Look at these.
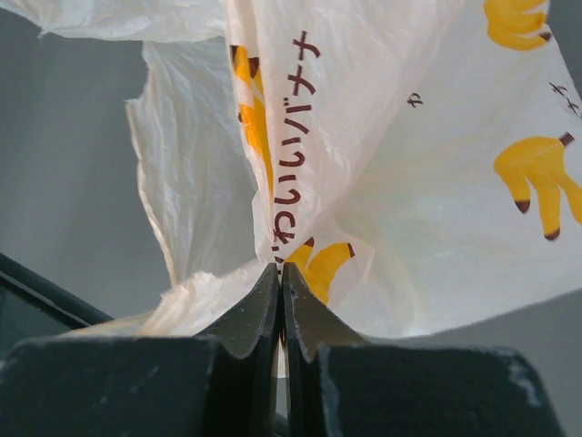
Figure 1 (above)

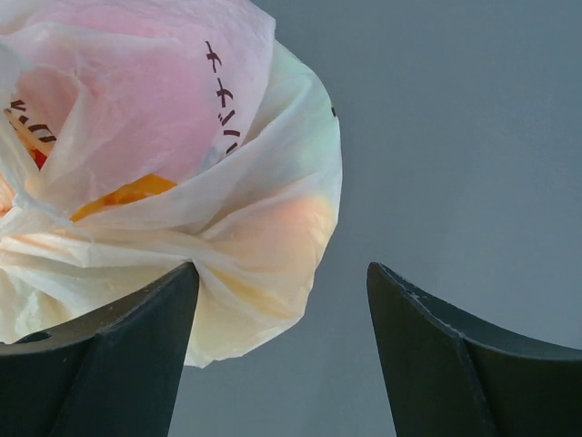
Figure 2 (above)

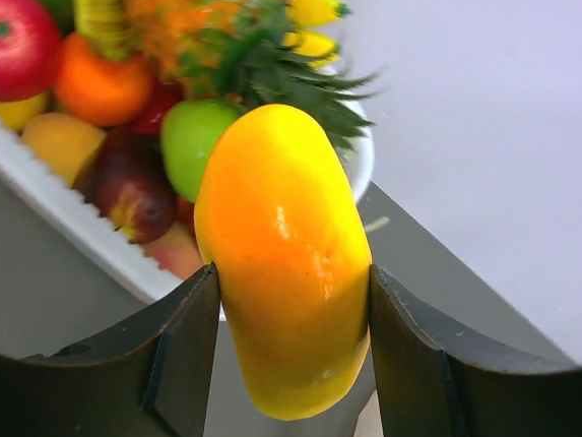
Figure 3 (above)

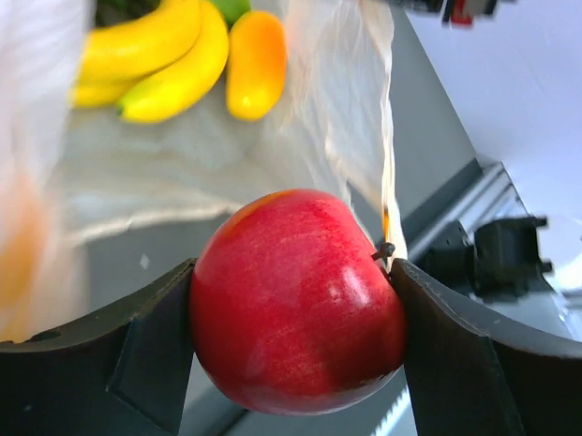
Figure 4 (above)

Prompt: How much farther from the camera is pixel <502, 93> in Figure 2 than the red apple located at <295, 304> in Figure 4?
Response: 23.4 cm

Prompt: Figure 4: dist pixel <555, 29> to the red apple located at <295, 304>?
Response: 64.2 cm

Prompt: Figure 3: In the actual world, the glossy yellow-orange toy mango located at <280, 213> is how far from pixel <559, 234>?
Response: 57.0 cm

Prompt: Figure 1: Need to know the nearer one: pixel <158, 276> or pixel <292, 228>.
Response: pixel <292, 228>

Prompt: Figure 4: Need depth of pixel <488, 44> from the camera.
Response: 58.8 cm

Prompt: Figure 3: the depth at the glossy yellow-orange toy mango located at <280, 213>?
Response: 13.0 cm

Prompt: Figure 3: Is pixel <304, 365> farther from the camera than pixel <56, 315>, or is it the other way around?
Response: pixel <56, 315>

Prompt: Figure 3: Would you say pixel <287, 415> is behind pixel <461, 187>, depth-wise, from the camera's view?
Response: no

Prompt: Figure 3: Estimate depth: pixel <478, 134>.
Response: 48.8 cm

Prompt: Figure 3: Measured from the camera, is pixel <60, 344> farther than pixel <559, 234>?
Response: no

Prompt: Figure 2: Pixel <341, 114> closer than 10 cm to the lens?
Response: no

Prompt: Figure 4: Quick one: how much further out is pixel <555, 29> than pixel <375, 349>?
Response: 41.8 cm

